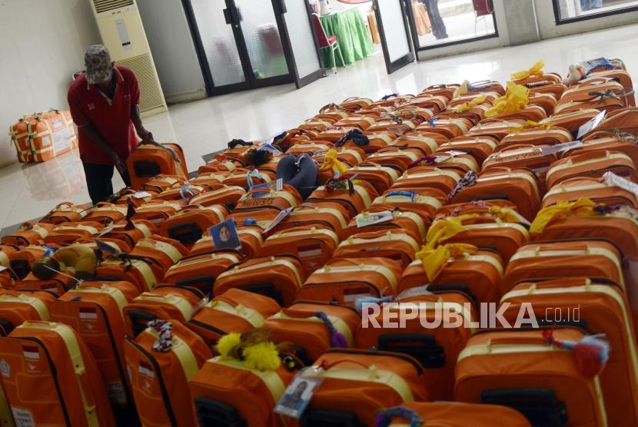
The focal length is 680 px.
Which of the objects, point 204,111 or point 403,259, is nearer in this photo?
point 403,259

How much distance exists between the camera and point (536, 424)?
1.59 metres

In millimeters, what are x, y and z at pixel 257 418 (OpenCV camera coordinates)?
(-165, 556, 1838)

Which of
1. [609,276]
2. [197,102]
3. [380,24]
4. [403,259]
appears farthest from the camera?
[197,102]

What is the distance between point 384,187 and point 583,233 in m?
1.34

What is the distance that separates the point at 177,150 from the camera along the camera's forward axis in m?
5.03

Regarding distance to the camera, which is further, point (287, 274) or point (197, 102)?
point (197, 102)

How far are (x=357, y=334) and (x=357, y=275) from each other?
313mm

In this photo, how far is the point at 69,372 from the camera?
2562mm

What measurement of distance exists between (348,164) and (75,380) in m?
1.91

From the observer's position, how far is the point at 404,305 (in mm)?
2006

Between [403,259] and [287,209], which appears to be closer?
[403,259]

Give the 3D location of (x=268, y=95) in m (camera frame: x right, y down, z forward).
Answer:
(-0.86, -2.01, 11.59)

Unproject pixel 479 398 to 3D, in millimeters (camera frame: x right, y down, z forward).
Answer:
(384, 443, 1628)

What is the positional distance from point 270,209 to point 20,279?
141cm

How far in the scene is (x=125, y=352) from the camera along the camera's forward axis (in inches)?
93.2

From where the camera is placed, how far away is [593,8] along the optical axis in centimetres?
982

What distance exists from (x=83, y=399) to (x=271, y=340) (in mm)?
982

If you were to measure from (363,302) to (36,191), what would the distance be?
7.22m

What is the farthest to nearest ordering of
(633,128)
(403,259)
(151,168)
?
(151,168) > (633,128) > (403,259)

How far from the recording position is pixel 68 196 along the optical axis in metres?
7.60

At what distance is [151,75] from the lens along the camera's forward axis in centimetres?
1272

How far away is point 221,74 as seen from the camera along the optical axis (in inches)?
528
